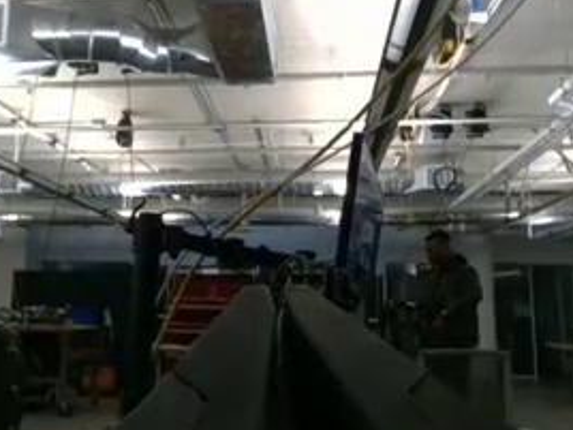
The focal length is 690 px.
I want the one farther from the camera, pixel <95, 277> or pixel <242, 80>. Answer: pixel <95, 277>
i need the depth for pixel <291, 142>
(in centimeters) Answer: 559 centimeters
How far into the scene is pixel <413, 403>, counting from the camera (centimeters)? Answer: 7 centimeters
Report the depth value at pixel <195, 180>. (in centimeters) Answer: 568 centimeters
